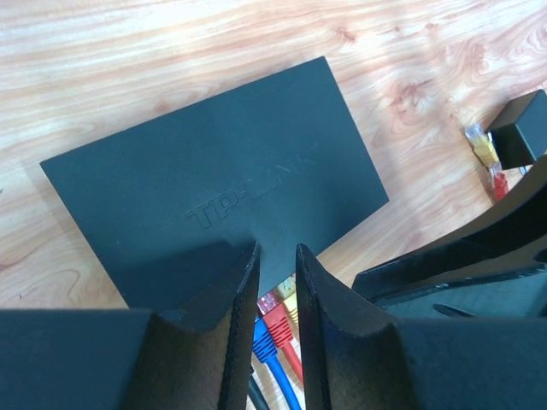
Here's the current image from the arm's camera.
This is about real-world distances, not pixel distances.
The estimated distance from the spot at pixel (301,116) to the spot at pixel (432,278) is 107 mm.
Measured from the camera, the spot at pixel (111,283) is 158 mm away.
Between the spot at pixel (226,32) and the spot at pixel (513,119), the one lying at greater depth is the spot at pixel (513,119).
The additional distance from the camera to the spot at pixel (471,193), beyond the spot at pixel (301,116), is 110 mm.
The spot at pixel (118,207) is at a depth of 139 mm.
